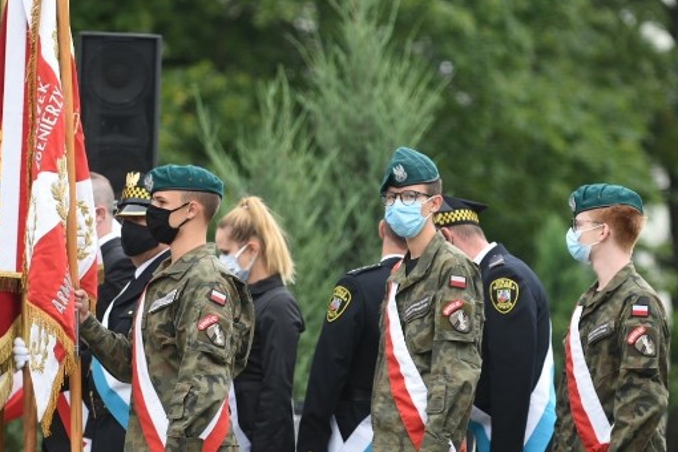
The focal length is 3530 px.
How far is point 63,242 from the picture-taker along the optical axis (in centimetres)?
1573

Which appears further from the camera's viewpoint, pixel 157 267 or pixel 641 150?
pixel 641 150

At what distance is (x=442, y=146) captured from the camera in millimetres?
43142

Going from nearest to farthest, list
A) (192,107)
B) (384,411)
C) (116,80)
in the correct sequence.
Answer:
(384,411)
(116,80)
(192,107)

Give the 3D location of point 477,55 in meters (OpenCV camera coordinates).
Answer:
(1.65, -2.03, 41.98)

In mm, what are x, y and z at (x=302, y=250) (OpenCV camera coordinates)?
(-279, 188, 26962)

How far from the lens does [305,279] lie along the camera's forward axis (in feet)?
87.8

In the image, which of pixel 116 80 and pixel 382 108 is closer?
pixel 116 80

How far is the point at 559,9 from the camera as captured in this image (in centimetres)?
4499

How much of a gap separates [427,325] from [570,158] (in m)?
29.9

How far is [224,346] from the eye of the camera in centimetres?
1482

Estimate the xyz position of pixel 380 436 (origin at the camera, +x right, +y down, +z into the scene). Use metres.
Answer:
(0.18, 0.89, 14.98)

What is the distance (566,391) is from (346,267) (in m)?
12.9

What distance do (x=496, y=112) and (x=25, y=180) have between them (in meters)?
27.0

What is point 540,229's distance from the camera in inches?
1770

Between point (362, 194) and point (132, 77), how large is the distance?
6.51 meters

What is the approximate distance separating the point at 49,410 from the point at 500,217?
96.7 feet

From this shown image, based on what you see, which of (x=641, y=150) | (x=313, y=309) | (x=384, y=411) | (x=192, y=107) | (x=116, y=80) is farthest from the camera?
(x=641, y=150)

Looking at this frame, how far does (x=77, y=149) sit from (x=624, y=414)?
341cm

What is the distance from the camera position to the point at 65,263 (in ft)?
51.5

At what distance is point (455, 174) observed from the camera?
43389mm

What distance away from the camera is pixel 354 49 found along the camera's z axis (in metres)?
28.6

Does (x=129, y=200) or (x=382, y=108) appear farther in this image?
(x=382, y=108)
